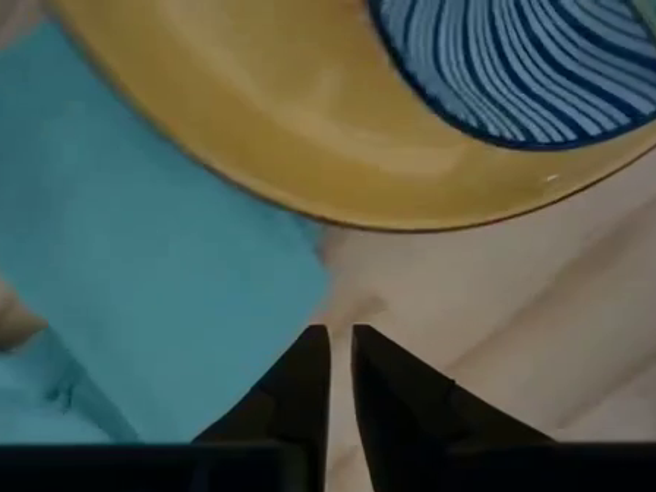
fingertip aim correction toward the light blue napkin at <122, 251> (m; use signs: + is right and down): (-0.07, 0.00)
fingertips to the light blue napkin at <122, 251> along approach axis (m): 0.06
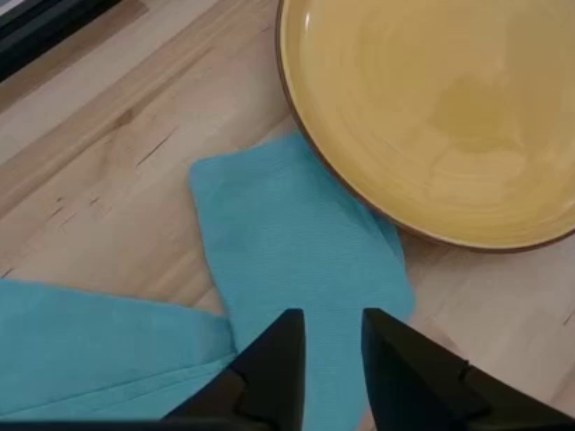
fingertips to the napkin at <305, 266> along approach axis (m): 0.15
